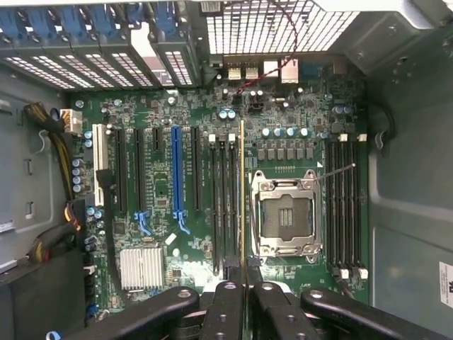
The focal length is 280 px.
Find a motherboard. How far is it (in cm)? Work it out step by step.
Pixel: (225, 171)
Edge pixels: (77, 194), (366, 183)
Size in the image = √((366 - 77)² + (194 - 183)²) = 289 px
Real size ≈ 31.8 cm
Depth = focal length · real size / size in the image = 280 · 31.8 / 289 = 30.8 cm
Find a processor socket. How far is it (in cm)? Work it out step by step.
Pixel: (285, 212)
Edge pixels: (285, 179), (286, 256)
Size in the image = √((286 - 285)² + (256 - 179)²) = 77 px
Real size ≈ 8.4 cm
Depth = focal length · real size / size in the image = 280 · 8.4 / 77 = 30.5 cm
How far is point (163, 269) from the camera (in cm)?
30.3
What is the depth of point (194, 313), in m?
0.097
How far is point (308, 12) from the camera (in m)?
0.189
